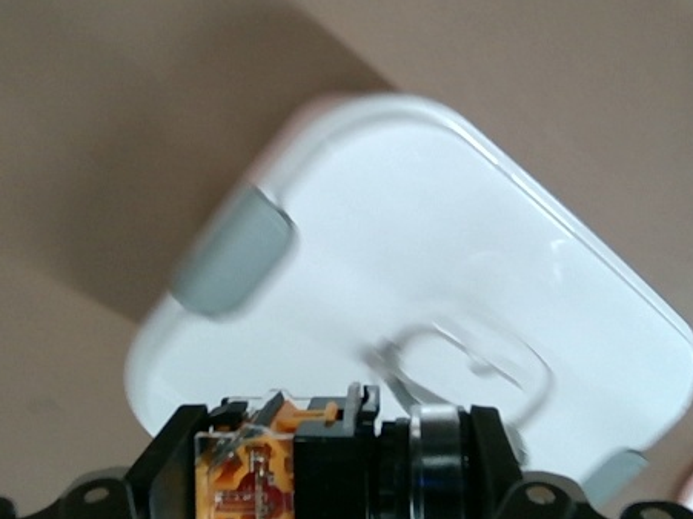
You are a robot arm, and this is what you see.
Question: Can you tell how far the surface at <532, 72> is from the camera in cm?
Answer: 43.0 cm

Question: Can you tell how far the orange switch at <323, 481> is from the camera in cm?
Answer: 13.3 cm

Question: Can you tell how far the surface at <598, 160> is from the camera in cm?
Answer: 47.7 cm

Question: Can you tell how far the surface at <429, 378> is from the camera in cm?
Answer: 34.4 cm

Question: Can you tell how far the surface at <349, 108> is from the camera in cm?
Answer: 26.9 cm

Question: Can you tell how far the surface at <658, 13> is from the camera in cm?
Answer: 42.7 cm

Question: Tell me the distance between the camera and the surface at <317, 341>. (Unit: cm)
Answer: 31.7 cm

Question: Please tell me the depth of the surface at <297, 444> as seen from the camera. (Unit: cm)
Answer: 13.4 cm

